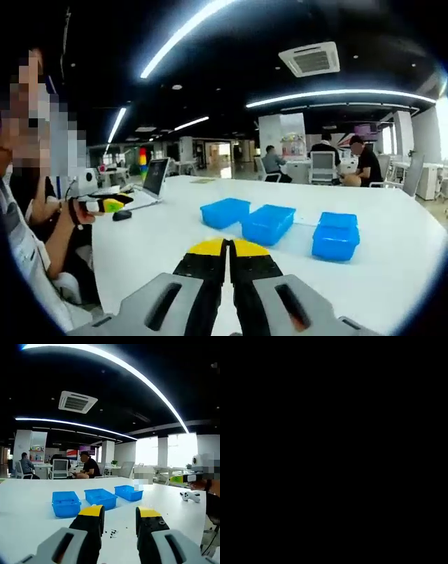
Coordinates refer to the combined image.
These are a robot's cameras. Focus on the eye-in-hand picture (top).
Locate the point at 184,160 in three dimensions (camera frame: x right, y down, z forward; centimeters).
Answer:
(-144.3, -29.3, 493.5)

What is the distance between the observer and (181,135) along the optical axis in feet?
16.823

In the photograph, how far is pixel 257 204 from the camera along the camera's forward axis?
0.690 metres

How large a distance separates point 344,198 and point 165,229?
0.825m

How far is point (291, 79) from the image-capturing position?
2.570 metres

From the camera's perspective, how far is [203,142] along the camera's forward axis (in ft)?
16.088

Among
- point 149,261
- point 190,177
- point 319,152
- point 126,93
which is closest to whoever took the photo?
point 149,261

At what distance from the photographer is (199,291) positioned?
0.151ft

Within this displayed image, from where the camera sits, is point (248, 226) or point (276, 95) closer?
point (248, 226)

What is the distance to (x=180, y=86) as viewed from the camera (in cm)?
291.1

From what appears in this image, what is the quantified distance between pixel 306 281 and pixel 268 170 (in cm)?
283.6

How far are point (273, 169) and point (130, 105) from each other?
4.182 m

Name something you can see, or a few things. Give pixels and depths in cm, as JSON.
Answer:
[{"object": "laptop", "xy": [155, 176], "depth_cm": 85.6}]

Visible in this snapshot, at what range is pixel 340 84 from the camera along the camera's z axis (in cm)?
225.4

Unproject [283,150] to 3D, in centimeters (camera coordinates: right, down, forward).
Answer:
(158.6, -53.4, 392.8)

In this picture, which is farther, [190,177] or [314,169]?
[314,169]

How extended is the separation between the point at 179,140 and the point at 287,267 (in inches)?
208.77

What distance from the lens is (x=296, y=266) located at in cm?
25.0
